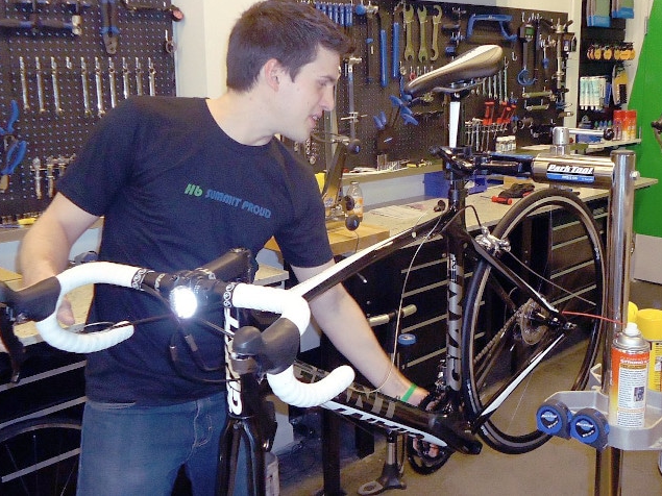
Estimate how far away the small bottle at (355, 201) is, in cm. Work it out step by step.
Opposite edges: (354, 181), (358, 216)
Real size parallel to the image plane ≈ 15.0 cm
Apparent size = √((358 - 354)² + (216 - 181)²) = 35 px
Focal length ≈ 710 px
Depth = focal length × real size / apparent size = 710 × 15.0 / 35 = 304.3 cm
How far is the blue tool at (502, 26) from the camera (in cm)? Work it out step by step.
Opposite edges: (465, 32), (517, 35)
Real size parallel to the image plane ≈ 29.6 cm
Apparent size = √((517 - 465)² + (35 - 32)²) = 52 px
Depth = focal length × real size / apparent size = 710 × 29.6 / 52 = 404.2 cm
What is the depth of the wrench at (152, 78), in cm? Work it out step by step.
Opposite edges: (150, 57), (153, 96)
Real size parallel to the image plane ≈ 14.8 cm
Apparent size = √((153 - 150)² + (96 - 57)²) = 39 px
Depth = focal length × real size / apparent size = 710 × 14.8 / 39 = 269.4 cm
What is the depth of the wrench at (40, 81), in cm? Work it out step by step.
Opposite edges: (37, 56), (42, 113)
Real size parallel to the image plane ≈ 19.5 cm
Apparent size = √((42 - 37)² + (113 - 56)²) = 57 px
Depth = focal length × real size / apparent size = 710 × 19.5 / 57 = 242.9 cm
